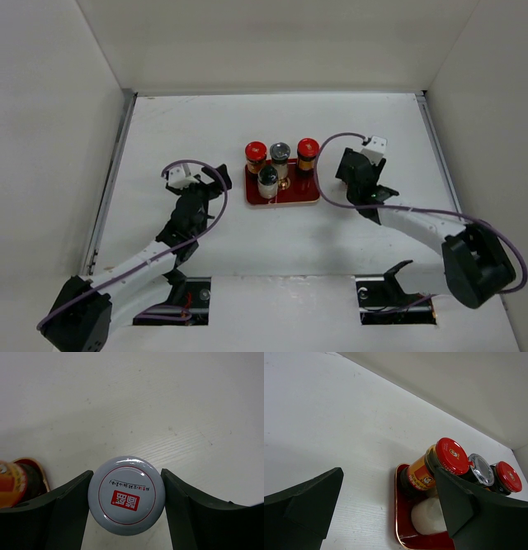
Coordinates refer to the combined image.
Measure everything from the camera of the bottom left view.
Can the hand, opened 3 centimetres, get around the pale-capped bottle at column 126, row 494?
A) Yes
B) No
B
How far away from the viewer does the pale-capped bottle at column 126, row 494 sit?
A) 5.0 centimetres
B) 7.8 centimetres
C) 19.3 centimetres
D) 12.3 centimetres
D
